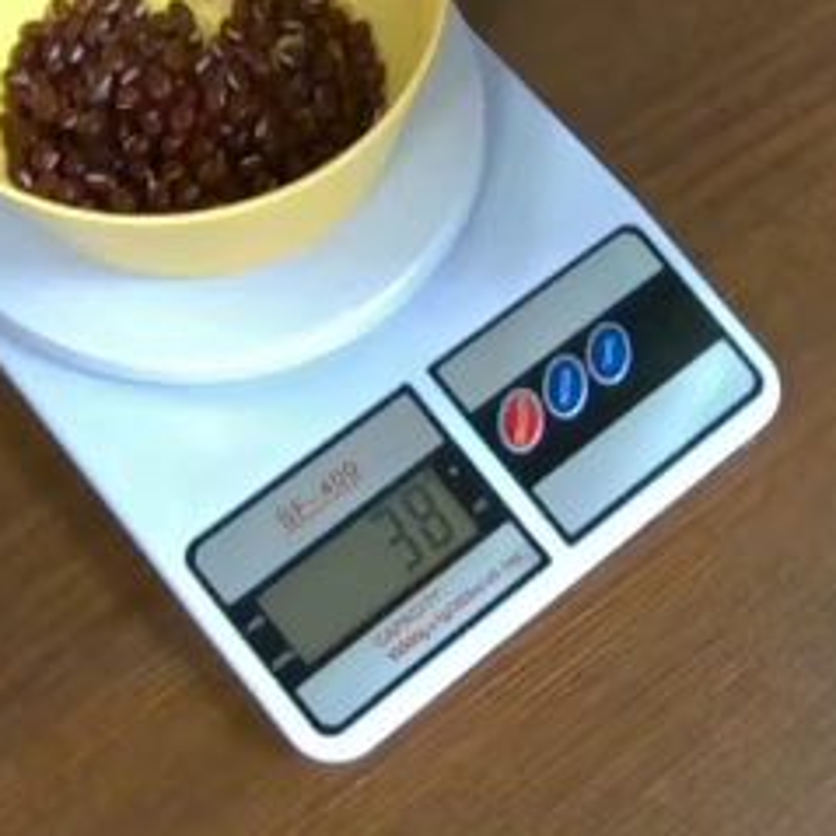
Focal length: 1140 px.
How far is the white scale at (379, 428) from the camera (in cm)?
29.3
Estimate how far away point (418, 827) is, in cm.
27.0
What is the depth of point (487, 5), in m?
0.338
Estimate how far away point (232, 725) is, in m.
0.274
